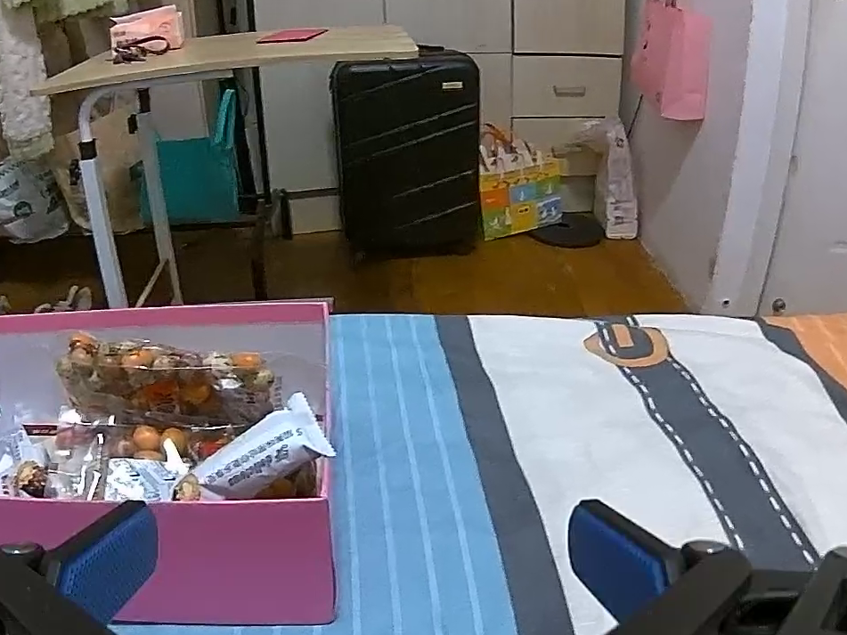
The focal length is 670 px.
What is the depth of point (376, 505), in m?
0.463
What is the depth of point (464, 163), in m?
1.624
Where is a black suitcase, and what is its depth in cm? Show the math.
Position in the image: (406, 150)
Edge pixels: (334, 155), (480, 147)
Apparent size = √((480 - 334)² + (155 - 147)²) = 146 px
Actual size ≈ 36.6 cm
Depth = focal length · actual size / apparent size = 670 · 36.6 / 146 = 168.0 cm
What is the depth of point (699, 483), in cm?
44.0
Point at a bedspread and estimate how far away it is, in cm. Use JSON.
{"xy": [571, 409], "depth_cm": 53.4}
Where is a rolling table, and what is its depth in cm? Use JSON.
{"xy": [223, 61], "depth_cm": 88.4}
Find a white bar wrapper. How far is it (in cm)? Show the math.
Position in the image: (264, 462)
Edge pixels: (200, 488), (318, 423)
Apparent size = √((318 - 200)² + (488 - 423)²) = 135 px
Actual size ≈ 7.4 cm
Depth = focal length · actual size / apparent size = 670 · 7.4 / 135 = 36.7 cm
